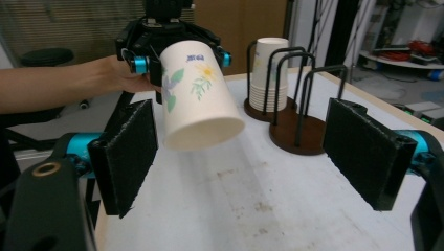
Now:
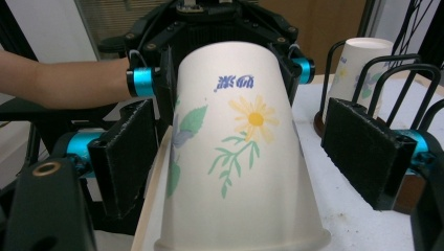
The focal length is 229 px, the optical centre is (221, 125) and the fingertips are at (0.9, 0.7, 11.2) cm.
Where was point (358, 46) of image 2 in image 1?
[265, 43]
